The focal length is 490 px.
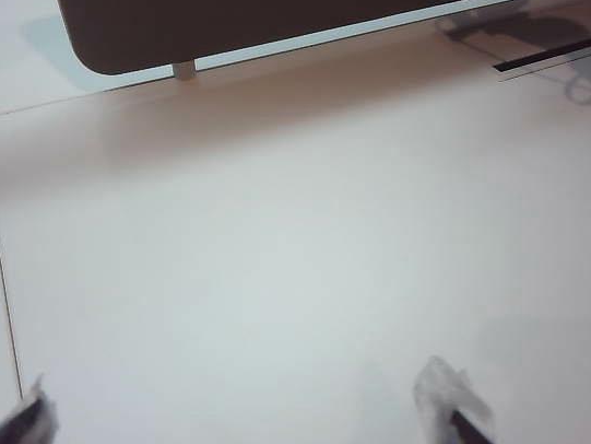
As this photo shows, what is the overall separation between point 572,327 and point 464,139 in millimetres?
203

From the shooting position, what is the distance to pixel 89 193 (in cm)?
40.4

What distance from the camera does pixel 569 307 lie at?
0.348m

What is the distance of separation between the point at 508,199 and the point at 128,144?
1.099 ft

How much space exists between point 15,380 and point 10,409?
18 millimetres

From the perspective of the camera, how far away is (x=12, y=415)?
281mm

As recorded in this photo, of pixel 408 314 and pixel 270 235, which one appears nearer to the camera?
pixel 408 314

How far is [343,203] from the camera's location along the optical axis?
0.408 meters

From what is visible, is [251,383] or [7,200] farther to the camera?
[7,200]

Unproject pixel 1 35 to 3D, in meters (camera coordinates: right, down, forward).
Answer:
(-0.342, -0.217, 0.572)

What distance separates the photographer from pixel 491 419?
29.2 cm

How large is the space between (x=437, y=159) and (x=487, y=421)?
0.236m

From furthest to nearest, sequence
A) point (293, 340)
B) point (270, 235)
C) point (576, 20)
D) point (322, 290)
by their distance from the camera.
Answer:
point (576, 20), point (270, 235), point (322, 290), point (293, 340)

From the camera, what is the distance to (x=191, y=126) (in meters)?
0.470

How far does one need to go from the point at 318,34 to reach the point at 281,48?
2.26 inches

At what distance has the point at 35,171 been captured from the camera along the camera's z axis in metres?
0.419

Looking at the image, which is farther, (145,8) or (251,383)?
(145,8)

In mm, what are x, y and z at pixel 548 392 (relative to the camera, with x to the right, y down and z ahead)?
(154, 103, 306)

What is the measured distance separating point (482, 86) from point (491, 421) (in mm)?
367

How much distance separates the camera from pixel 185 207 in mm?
398

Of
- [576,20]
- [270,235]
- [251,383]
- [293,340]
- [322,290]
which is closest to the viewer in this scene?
[251,383]

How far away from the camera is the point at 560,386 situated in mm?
309

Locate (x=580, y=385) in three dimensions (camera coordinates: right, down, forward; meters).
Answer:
(0.175, 0.100, 0.310)
